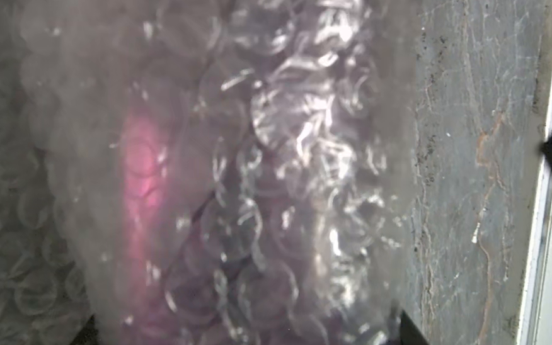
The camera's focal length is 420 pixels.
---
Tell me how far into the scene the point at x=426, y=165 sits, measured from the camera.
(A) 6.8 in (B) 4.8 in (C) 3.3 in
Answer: (A)
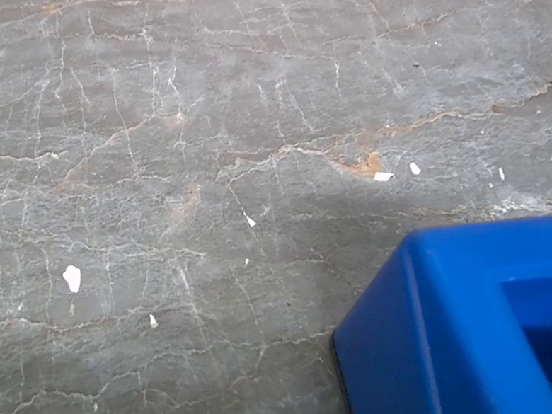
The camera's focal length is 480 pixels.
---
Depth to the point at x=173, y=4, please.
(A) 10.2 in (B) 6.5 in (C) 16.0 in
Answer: (A)
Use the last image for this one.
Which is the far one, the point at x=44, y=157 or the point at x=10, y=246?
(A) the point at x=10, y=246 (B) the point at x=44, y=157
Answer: (B)
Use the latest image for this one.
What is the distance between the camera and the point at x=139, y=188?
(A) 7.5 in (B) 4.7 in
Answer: (A)
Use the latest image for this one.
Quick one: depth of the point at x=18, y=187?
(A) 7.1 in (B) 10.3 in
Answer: (A)
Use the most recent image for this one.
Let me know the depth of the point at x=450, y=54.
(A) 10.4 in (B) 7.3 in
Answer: (A)
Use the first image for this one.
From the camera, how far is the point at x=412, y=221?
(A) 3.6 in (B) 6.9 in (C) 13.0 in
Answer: (B)
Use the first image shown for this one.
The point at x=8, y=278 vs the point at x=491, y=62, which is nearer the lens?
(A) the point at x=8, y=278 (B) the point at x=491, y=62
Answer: (A)
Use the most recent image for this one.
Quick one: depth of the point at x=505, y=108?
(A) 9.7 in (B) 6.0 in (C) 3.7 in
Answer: (A)
